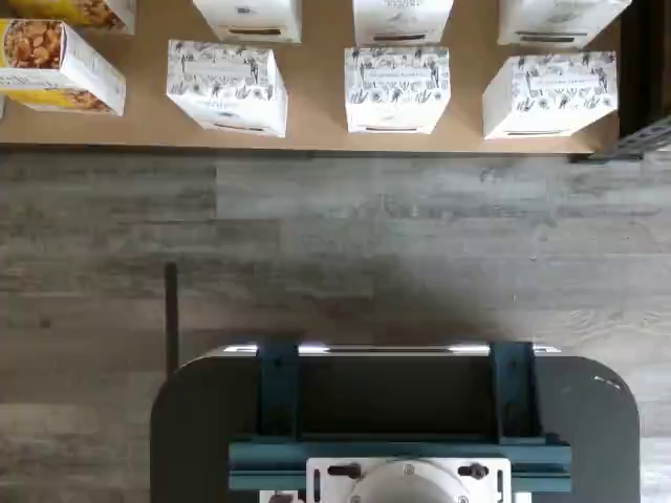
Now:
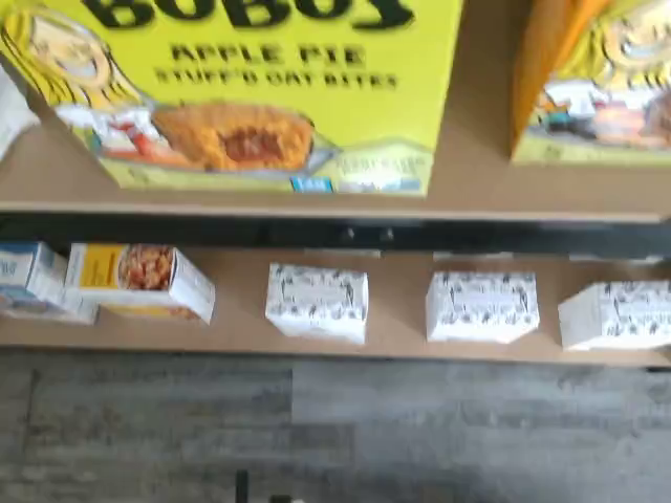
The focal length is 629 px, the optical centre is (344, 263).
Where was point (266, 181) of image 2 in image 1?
out of view
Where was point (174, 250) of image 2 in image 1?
[63, 25]
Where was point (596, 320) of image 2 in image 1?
[507, 96]
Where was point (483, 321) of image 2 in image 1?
[393, 99]
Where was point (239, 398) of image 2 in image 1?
[163, 196]
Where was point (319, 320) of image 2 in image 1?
[223, 99]
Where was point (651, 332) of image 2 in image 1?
[561, 106]
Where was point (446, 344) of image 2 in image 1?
[367, 135]
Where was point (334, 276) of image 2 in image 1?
[238, 51]
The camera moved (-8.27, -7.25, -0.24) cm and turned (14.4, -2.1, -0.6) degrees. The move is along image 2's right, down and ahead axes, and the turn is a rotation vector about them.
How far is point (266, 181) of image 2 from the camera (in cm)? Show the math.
Match in image 1: out of view, so can't triangulate
Depth ≈ 30.2 cm
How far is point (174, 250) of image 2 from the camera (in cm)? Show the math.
Match in image 1: (63, 25)
Lens distortion: small
With the camera's turn undone = (63, 25) rotated by (-14.4, 2.1, 0.6) degrees = (107, 193)
Shift in x = 107 - 174 = -67 px
Pixels from centre = 107 - 344 = -237 px
Depth = (focal length * move right - pixels from centre * move ahead) / shift = (629 * (-8.27) - (-237) * (-0.24)) / (-67) = (-5201.83 - 56.88) / (-67) = -5258.71 / (-67) = 78.5 cm
